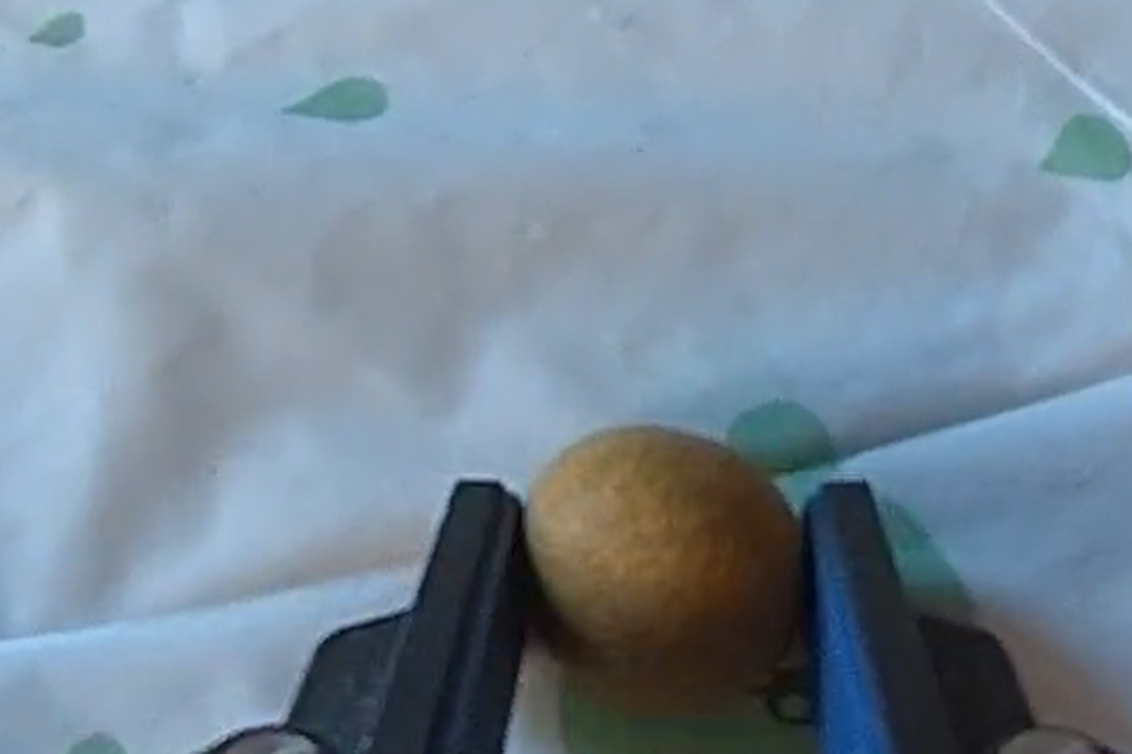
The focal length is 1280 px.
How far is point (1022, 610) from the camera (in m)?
0.12
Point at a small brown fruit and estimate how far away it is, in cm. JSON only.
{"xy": [667, 548], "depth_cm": 10.4}
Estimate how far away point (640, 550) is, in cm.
10.4
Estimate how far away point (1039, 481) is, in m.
0.13
